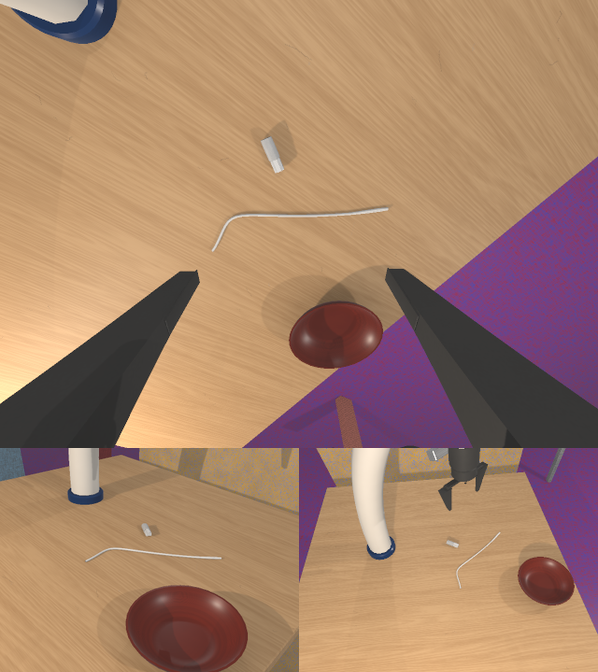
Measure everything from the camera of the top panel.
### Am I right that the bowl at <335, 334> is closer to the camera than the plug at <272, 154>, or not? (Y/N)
N

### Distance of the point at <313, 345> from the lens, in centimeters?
41.3 centimeters

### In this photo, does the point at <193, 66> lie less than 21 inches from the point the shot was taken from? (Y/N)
Y

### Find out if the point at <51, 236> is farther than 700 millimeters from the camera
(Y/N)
N

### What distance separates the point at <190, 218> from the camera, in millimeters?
308 millimeters

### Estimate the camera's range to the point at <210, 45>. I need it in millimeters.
230 millimeters

